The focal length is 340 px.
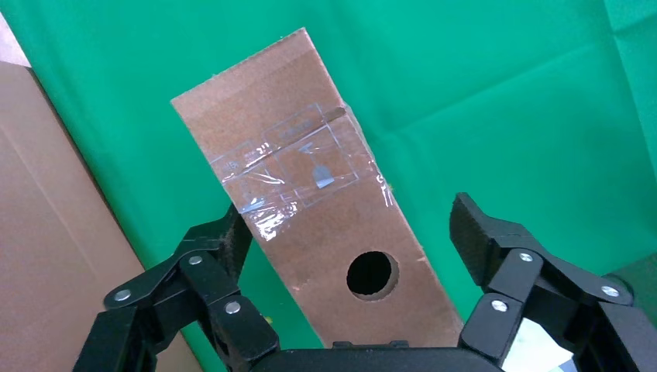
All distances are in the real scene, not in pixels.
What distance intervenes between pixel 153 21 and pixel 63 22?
76 millimetres

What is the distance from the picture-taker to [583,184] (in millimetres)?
387

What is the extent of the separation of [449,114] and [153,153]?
29.9 centimetres

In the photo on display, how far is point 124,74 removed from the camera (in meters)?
0.31

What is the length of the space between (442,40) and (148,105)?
29.1cm

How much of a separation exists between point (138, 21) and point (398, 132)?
0.872ft

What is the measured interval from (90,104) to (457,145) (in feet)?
1.19

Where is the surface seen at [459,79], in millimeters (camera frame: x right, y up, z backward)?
(133, 114, -345)

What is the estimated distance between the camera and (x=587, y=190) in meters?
0.39

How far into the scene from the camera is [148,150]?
0.32m

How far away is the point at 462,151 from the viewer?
0.36m

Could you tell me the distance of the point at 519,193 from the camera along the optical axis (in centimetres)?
38.2

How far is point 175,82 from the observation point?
12.31 inches

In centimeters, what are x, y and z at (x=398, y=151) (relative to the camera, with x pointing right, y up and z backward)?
(7.4, 4.1, -35.9)

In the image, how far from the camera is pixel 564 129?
36.9 centimetres

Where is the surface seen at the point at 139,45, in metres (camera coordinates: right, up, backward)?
(-0.172, 0.132, -0.304)

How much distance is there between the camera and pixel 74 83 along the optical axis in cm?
30.3
